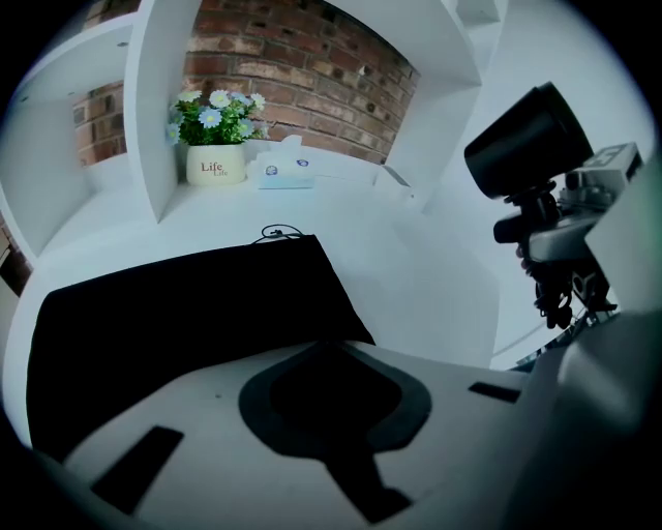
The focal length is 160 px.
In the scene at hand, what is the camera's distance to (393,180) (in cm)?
48.0

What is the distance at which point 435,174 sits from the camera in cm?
44.2

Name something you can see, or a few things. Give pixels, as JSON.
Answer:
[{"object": "cloth", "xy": [175, 321]}]

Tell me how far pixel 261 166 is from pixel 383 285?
29.7 cm

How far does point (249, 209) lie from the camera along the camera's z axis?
218mm

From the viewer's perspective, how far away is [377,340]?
5.43 inches

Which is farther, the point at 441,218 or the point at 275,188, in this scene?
the point at 441,218

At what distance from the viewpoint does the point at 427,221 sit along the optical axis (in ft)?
1.510

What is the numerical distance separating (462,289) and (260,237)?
13.72 inches

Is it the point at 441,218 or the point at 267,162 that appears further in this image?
the point at 441,218

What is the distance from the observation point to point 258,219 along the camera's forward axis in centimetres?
20.7

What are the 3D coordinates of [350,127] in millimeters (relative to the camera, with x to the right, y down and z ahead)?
(69, -485, 459)

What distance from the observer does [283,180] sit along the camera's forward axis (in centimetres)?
28.4

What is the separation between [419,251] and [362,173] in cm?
40.1

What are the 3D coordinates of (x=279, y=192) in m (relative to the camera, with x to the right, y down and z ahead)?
(-0.101, -0.139, 0.286)

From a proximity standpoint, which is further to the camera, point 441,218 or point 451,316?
point 441,218

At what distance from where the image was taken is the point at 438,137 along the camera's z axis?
15.23 inches

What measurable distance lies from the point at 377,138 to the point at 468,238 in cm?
52.5
